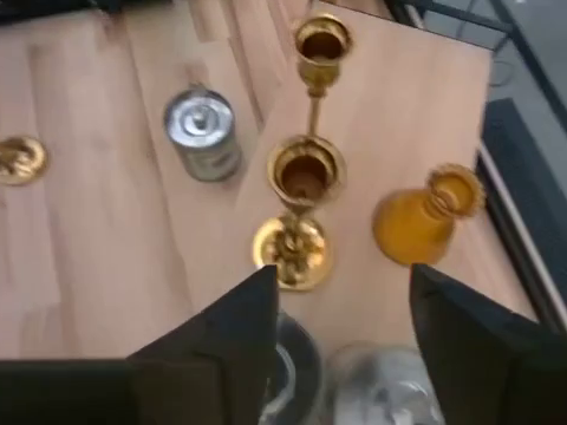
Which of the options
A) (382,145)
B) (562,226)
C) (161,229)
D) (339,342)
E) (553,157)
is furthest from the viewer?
(553,157)

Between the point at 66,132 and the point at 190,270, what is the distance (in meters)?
0.25

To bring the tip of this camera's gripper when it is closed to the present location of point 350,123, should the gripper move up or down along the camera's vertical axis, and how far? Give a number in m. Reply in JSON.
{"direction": "up", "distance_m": 0.103}

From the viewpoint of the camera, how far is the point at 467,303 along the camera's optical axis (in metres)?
0.08

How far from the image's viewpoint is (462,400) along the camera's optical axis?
75 mm

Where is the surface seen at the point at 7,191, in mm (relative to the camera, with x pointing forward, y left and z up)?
(495, 339, 25)

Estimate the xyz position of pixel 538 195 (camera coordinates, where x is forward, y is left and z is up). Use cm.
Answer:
(66.7, -46.7, 3.2)

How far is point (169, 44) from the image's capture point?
565 millimetres

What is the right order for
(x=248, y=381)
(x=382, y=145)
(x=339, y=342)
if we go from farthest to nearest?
(x=382, y=145) > (x=339, y=342) > (x=248, y=381)

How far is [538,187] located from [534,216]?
61 millimetres

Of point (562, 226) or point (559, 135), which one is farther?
point (559, 135)

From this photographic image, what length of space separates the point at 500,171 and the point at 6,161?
2.515ft

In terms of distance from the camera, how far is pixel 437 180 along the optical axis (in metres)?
0.25

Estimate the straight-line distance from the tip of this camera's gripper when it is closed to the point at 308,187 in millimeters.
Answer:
80

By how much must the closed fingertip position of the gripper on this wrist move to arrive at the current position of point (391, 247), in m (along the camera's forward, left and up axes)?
(0.201, -0.071, -0.009)

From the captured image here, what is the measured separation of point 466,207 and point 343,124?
0.16 m

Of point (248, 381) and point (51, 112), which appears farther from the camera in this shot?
point (51, 112)

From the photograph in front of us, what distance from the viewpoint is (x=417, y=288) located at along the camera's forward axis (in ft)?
0.32

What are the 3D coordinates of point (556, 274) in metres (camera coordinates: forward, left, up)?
(0.621, -0.470, -0.107)

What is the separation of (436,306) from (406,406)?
14.3cm

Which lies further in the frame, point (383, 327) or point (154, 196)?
point (154, 196)

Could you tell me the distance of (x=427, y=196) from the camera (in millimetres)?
255

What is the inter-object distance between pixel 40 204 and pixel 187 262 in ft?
0.65

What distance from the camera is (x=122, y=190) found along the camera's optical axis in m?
0.49

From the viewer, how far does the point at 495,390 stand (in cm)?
6.4

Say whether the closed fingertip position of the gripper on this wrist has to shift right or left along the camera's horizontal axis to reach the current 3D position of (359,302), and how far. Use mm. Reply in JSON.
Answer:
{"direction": "right", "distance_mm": 44}

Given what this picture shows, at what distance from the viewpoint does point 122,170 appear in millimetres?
503
